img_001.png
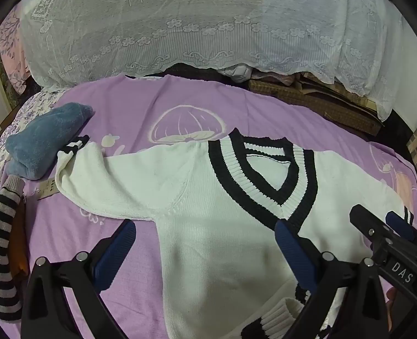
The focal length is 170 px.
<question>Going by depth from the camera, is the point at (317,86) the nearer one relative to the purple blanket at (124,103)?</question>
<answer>no</answer>
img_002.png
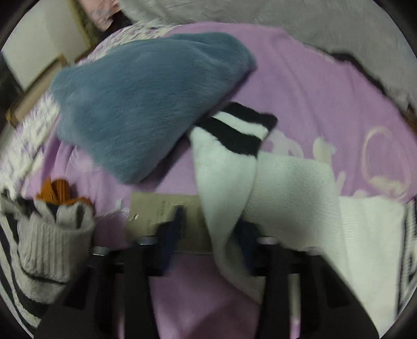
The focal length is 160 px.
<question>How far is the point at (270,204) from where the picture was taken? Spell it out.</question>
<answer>one hundred ten millimetres</answer>
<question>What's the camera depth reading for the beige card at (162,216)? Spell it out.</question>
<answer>one hundred nineteen millimetres</answer>
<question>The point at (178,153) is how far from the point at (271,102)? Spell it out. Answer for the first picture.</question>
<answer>two hundred seventy-seven millimetres</answer>
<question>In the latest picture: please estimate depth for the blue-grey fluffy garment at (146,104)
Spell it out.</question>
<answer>ninety-eight millimetres</answer>
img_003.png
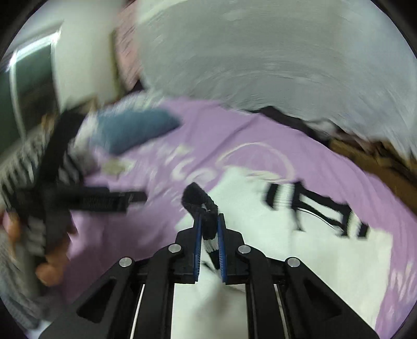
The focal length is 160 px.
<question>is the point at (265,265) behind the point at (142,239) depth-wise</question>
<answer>no</answer>
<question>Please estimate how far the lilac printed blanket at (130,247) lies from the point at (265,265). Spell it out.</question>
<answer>one hundred ninety-five millimetres</answer>
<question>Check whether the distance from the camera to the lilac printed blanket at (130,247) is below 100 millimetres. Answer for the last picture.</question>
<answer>no</answer>
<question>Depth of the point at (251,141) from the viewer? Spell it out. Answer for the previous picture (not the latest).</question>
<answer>one hundred twenty-five millimetres</answer>
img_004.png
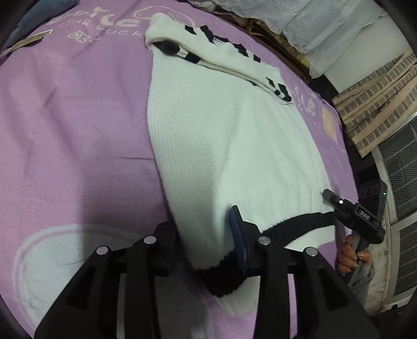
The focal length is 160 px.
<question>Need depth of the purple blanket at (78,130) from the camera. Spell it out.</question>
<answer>ninety millimetres</answer>
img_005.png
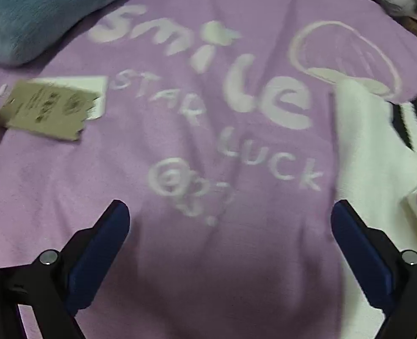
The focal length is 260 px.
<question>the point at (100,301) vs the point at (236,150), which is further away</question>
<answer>the point at (236,150)</answer>
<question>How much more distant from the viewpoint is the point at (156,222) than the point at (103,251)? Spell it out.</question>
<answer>sixty-one millimetres</answer>
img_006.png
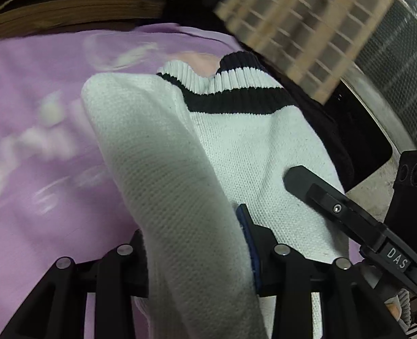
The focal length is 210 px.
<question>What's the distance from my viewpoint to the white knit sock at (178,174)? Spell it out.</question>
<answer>ninety millimetres</answer>
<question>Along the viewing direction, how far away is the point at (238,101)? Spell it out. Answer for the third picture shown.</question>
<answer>five hundred ninety-nine millimetres</answer>
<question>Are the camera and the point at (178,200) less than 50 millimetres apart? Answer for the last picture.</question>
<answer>no</answer>
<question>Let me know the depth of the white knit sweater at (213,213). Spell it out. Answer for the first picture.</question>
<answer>two hundred twenty-six millimetres</answer>
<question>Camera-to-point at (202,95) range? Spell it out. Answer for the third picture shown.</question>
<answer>six hundred eighty-eight millimetres</answer>
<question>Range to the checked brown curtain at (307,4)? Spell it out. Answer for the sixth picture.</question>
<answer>three hundred millimetres</answer>
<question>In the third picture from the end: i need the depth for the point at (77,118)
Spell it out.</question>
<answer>ninety-one millimetres</answer>
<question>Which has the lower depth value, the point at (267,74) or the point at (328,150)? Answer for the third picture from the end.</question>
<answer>the point at (267,74)</answer>
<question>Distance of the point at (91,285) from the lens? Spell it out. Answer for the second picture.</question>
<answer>forty-one millimetres</answer>
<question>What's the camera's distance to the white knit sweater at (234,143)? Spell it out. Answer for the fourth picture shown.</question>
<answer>one hundred sixty-one millimetres</answer>
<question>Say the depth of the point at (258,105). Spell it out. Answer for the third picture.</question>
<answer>five hundred fifty-seven millimetres</answer>
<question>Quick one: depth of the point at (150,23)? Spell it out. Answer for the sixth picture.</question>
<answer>five hundred thirty-eight millimetres</answer>
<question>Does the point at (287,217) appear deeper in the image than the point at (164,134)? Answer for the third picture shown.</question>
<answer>no</answer>
